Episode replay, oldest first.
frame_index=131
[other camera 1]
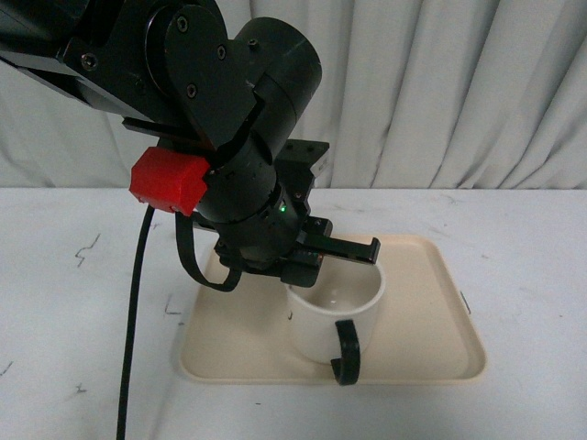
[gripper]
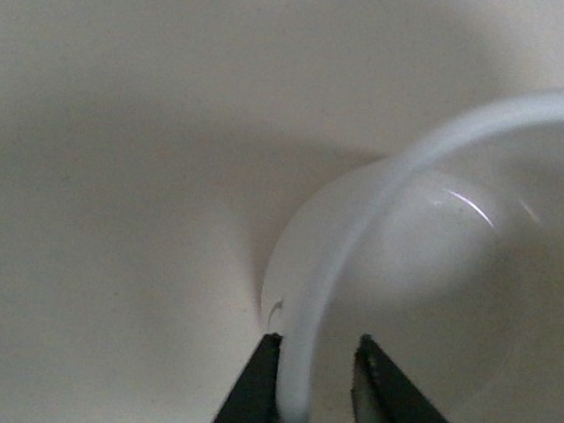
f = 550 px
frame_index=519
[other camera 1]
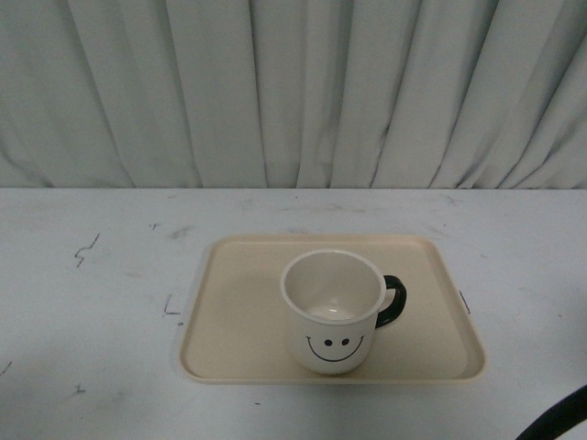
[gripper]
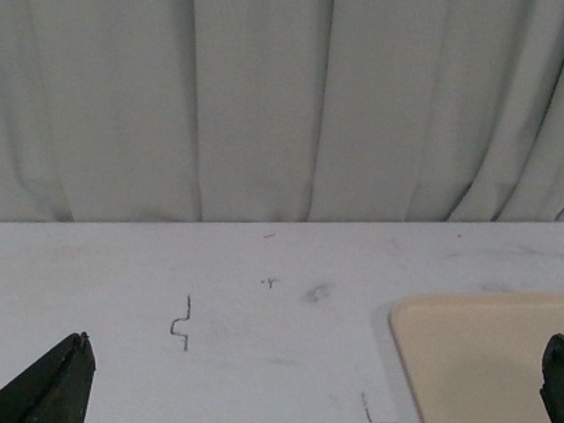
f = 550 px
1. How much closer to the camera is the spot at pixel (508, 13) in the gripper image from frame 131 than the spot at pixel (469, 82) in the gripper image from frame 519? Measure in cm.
36.4cm
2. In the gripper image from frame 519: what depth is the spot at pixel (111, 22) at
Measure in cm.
about 47.4cm
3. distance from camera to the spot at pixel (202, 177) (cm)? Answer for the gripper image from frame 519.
about 57.9cm
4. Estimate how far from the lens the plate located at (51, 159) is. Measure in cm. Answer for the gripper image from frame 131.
about 15.5cm
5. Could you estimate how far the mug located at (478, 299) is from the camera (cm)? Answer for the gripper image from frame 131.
about 16.7cm
